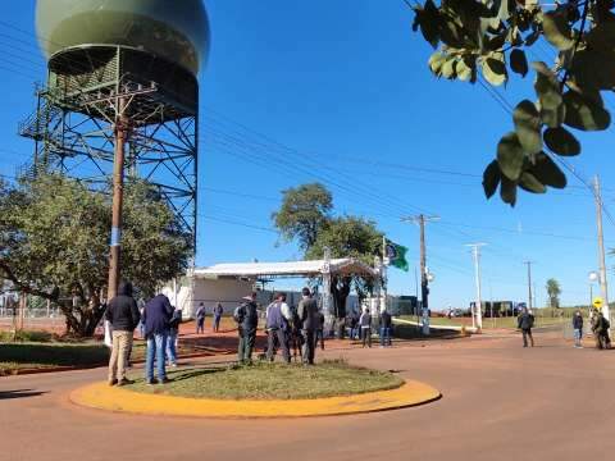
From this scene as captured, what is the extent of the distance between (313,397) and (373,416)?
1.22m

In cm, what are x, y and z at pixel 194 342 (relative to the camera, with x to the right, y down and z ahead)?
(-454, 450, 2764)

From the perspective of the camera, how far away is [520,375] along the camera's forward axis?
52.1 ft

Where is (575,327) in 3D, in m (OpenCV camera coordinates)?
(11.42, 4.12, 28.56)

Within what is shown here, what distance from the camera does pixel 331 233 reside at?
51.1m

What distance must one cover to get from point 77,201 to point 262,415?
699 inches

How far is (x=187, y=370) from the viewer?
45.5 feet

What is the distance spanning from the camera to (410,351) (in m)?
25.9

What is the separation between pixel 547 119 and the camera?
176cm

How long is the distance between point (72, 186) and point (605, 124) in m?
26.6

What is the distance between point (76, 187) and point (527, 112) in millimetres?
26514

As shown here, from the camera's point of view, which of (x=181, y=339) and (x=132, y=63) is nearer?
(x=181, y=339)

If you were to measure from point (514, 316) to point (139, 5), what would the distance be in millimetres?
57993

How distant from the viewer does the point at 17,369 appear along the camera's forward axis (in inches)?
666

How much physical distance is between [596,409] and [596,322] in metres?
16.9

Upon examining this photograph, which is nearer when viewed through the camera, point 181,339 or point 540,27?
point 540,27

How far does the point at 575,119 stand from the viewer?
183 cm

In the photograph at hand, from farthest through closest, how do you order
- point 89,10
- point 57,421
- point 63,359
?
point 89,10, point 63,359, point 57,421

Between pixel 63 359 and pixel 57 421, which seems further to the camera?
pixel 63 359

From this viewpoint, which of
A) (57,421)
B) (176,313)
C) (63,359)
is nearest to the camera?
(57,421)

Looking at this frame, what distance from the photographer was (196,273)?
4389 centimetres

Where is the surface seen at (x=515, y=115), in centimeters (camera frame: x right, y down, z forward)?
(54, -30, 176)

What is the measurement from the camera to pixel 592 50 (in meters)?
1.82
